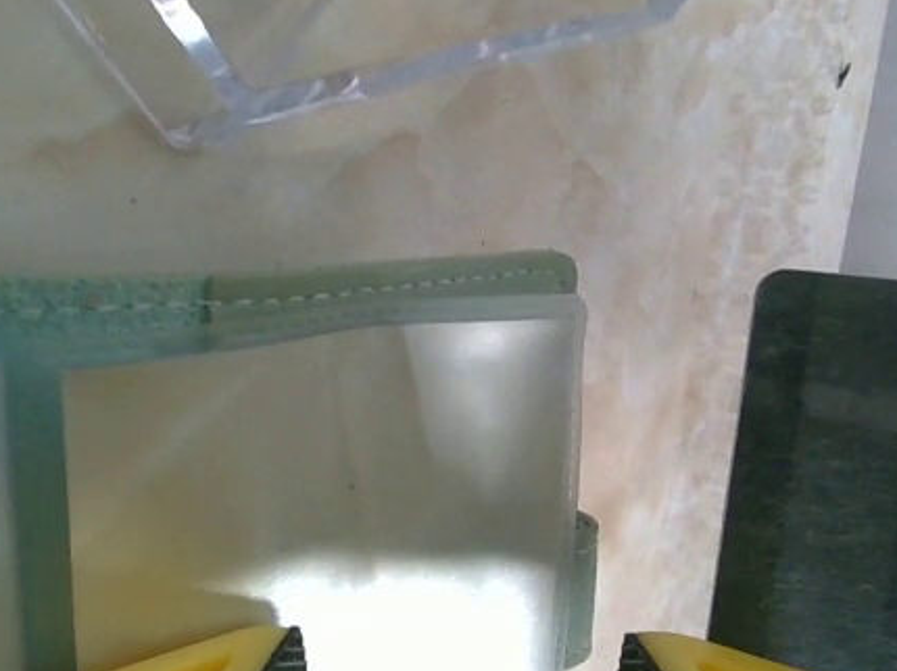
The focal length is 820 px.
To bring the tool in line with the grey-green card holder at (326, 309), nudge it left.
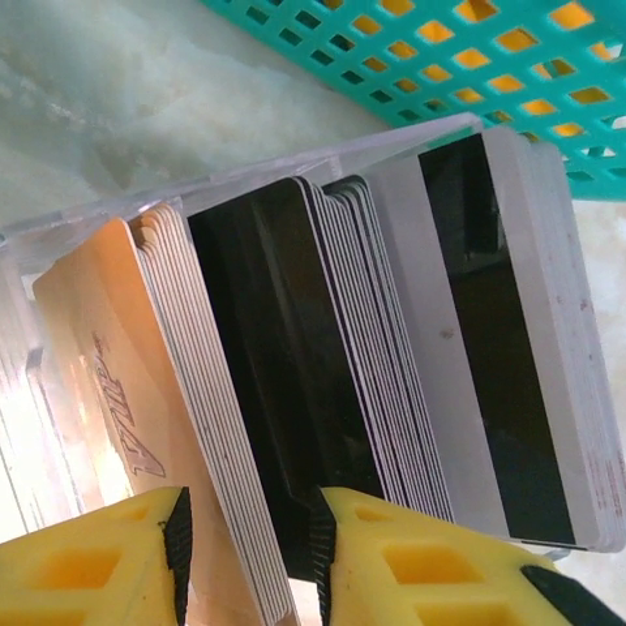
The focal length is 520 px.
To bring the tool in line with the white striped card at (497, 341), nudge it right.
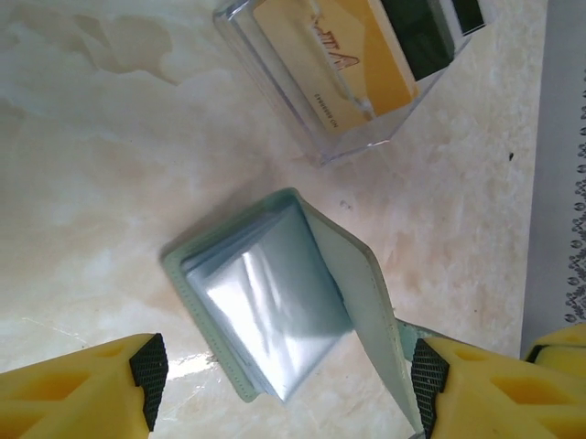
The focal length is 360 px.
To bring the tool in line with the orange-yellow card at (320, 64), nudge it right.
